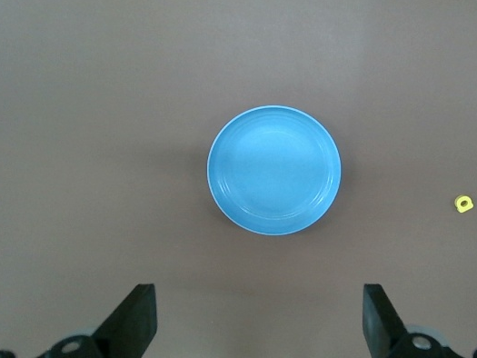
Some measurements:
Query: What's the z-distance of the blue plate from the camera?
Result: About 53.7 centimetres.
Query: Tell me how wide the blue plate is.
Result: About 19.7 centimetres.
